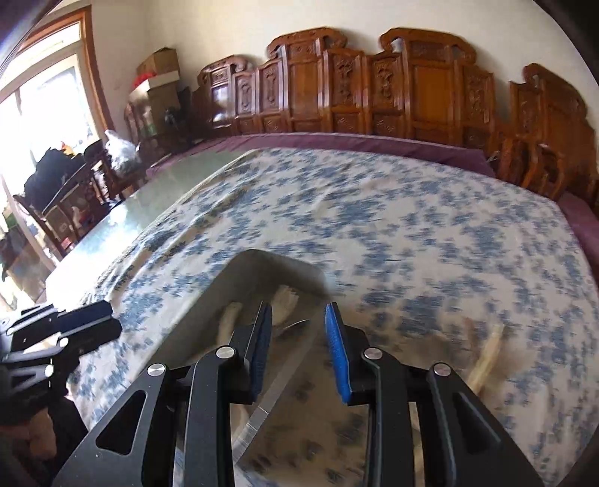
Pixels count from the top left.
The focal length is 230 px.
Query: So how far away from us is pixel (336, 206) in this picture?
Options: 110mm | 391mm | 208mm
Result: 391mm
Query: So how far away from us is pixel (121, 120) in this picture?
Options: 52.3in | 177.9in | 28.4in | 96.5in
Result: 52.3in
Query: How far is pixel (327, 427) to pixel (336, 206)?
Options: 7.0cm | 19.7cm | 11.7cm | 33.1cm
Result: 33.1cm
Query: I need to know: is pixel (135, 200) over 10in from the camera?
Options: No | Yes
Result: Yes
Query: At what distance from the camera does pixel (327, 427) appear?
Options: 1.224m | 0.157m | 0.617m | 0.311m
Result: 0.157m
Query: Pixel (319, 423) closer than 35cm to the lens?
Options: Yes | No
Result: Yes
